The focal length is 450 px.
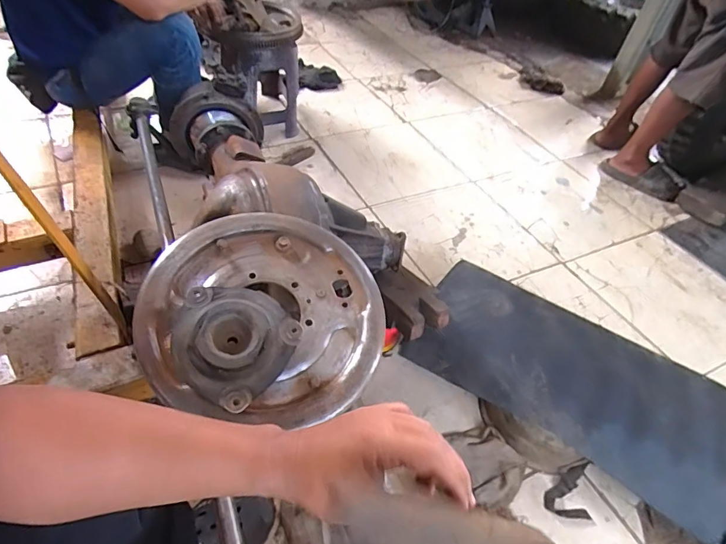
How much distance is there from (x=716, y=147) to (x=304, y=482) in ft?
5.701

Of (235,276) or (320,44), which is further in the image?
(320,44)

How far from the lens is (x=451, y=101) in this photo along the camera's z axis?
176.1cm

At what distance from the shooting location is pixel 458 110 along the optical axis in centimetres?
173.2

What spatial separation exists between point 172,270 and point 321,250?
19.7 centimetres

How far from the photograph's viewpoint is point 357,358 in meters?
0.556

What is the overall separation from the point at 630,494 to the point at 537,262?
1.907ft

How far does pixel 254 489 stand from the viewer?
314 millimetres

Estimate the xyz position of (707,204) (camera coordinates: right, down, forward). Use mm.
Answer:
(993, -196, 1389)

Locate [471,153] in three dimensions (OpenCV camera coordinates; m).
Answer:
(0.360, -0.402, 1.559)

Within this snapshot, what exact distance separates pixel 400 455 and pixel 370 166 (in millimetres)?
1242

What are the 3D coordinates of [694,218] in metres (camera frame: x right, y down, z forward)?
(0.977, -0.159, 1.417)

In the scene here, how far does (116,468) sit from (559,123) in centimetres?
180.8

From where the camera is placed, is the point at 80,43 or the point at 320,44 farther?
the point at 320,44

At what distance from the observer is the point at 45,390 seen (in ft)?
0.970

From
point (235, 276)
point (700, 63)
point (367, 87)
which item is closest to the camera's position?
point (235, 276)

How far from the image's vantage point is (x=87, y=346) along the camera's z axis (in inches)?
27.88

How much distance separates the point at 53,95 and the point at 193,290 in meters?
0.897

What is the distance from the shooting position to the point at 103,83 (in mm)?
1065

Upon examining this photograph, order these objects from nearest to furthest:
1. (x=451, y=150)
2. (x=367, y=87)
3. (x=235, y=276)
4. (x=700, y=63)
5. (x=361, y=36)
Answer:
(x=235, y=276) → (x=700, y=63) → (x=451, y=150) → (x=367, y=87) → (x=361, y=36)

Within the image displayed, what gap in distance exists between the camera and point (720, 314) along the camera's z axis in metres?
1.178

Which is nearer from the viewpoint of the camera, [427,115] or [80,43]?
[80,43]

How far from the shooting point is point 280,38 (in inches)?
47.80
